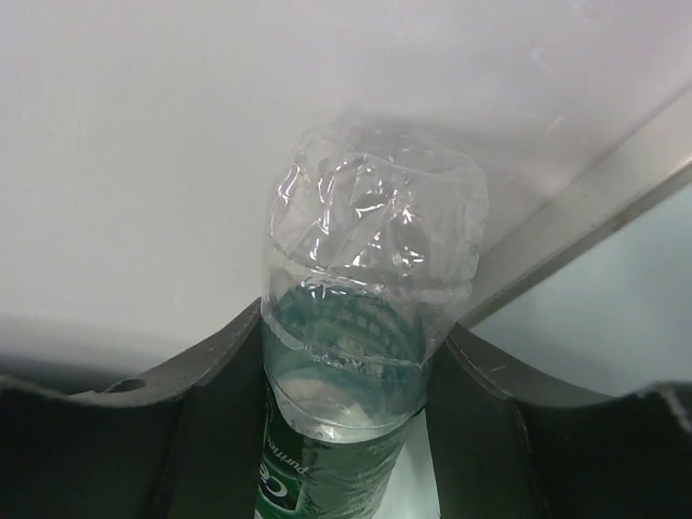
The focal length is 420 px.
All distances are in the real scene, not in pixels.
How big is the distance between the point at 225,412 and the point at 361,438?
36mm

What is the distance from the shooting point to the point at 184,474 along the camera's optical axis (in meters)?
0.07

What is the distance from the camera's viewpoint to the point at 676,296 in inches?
3.82

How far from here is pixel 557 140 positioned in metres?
0.12

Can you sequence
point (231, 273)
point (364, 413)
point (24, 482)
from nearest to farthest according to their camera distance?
1. point (24, 482)
2. point (364, 413)
3. point (231, 273)

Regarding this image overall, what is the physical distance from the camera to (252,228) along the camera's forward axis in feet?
0.50

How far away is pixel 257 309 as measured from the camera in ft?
0.43

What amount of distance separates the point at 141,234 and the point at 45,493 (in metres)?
0.13

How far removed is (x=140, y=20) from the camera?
98mm

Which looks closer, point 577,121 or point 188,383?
point 188,383

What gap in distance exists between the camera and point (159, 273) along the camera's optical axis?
173 millimetres

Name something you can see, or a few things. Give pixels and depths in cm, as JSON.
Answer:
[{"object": "green label", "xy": [283, 471], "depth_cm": 11.6}]

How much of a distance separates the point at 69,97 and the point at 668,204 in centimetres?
15.8

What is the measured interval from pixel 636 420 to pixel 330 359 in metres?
0.07

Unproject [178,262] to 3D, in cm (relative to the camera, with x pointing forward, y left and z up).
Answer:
(16.8, 6.8, 0.0)

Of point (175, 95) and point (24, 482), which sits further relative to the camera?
point (175, 95)

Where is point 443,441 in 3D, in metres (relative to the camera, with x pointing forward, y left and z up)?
(0.111, -0.024, -0.047)

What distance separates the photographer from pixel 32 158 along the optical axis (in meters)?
0.13
